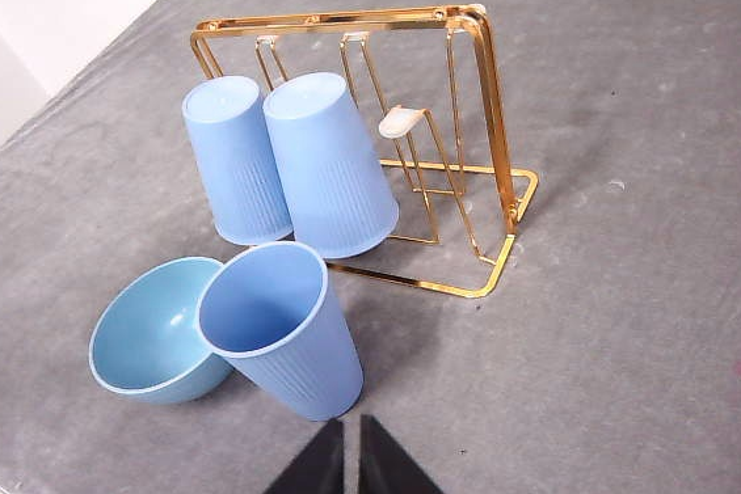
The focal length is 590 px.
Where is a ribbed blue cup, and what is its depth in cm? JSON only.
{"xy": [340, 199], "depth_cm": 39.9}
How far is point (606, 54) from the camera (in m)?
0.53
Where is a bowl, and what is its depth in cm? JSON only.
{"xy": [147, 353], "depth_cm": 46.6}
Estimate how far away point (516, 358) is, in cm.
37.9
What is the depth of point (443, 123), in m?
0.55
